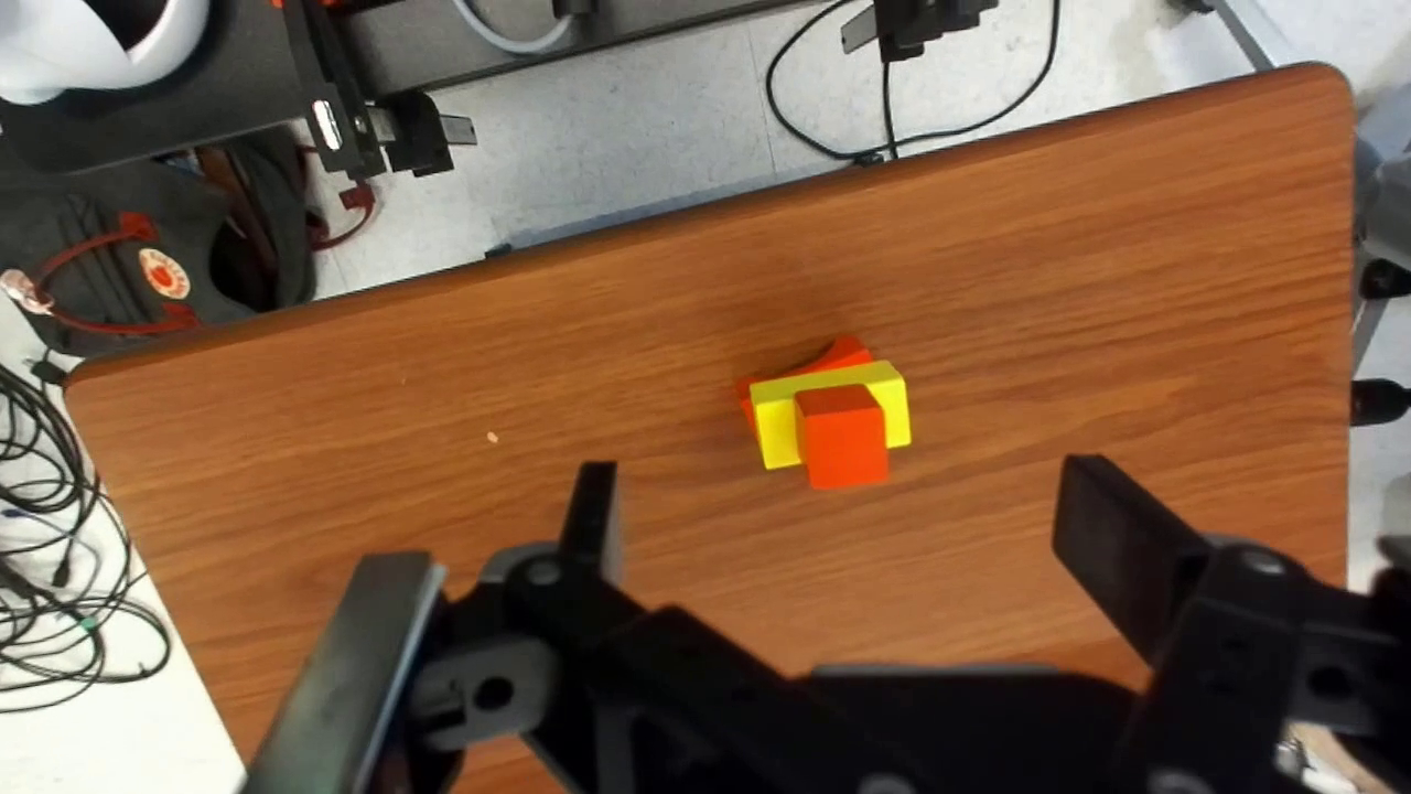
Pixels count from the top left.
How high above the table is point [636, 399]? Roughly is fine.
0 mm

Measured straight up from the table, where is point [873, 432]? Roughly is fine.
82 mm

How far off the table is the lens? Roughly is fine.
365 mm

